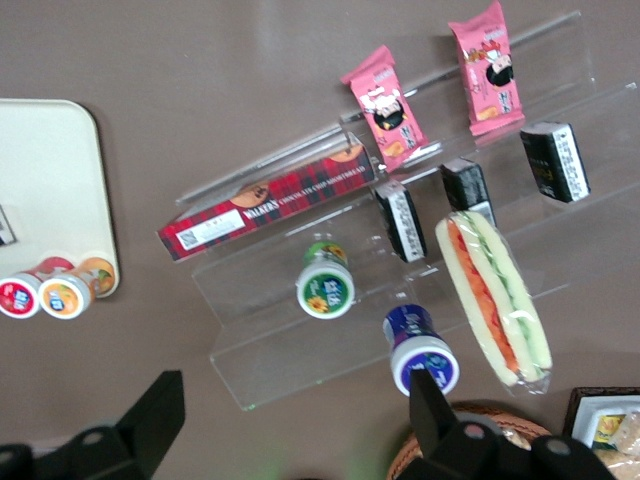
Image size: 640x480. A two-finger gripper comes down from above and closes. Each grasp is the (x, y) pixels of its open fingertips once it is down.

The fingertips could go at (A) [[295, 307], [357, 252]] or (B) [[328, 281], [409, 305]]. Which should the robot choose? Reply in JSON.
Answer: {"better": "A", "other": "finger_hits_object"}

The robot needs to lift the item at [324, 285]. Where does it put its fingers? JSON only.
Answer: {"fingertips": [[289, 280], [362, 280]]}

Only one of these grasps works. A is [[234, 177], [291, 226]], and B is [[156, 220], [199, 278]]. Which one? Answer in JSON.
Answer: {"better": "A", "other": "off_balance"}

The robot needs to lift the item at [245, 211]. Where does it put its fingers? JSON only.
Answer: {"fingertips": [[254, 171], [279, 225]]}

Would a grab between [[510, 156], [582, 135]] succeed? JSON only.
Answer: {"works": true}

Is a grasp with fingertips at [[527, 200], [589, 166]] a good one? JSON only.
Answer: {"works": true}

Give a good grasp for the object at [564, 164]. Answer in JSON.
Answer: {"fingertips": [[514, 165], [579, 135]]}

